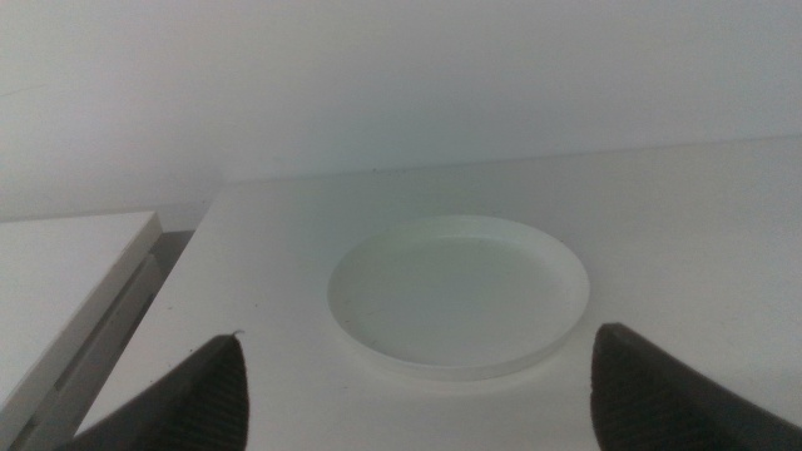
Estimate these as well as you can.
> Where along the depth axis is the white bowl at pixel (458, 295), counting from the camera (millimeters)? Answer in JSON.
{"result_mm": 411}
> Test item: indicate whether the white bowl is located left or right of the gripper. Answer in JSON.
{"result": "right"}
